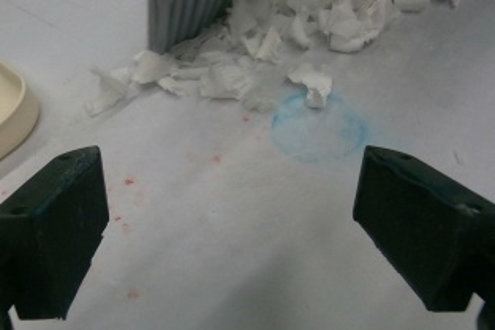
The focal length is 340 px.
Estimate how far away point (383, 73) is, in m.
0.18
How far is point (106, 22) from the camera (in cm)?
26.7
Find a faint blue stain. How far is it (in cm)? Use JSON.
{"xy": [318, 136], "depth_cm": 16.8}
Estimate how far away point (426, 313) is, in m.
0.12
